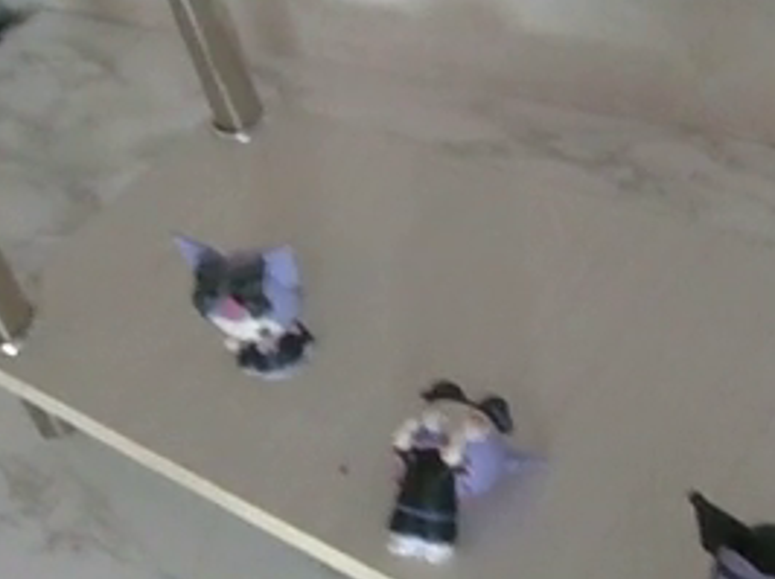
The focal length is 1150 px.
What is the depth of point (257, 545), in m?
0.474
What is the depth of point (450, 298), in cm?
46.7
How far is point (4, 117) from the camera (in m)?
0.754
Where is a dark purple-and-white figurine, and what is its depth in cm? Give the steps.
Location: (458, 458)
Opposite edges: (388, 528), (503, 401)
Apparent size = sqrt((503 - 388)**2 + (528 - 401)**2) = 171 px
Actual size ~ 5.7 cm
Depth = focal length * actual size / apparent size = 1150 * 5.7 / 171 = 38.3 cm
